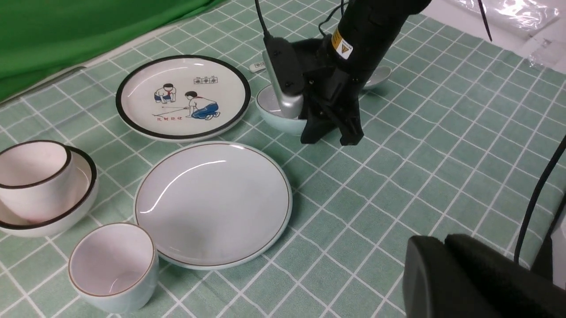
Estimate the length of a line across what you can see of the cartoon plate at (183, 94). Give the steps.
Real span ≈ 18.7 cm
Edge pixels: (116, 98), (250, 98)
Span in pixels = 250 - 116 = 134 px
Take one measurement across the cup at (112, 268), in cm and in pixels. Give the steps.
Real span ≈ 7.3 cm
Edge pixels: (68, 268), (158, 268)
Span in pixels = 158 - 68 = 90 px
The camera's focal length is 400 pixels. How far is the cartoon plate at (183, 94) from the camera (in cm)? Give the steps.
Distance = focal length · real span / span in pixels = 400 · 18.7 / 134 = 55.8 cm
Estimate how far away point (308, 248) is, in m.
0.451
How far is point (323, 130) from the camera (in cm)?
50.3
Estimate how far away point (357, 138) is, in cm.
43.8
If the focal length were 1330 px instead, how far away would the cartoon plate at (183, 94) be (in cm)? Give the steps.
Distance = focal length · real span / span in pixels = 1330 · 18.7 / 134 = 185.6 cm
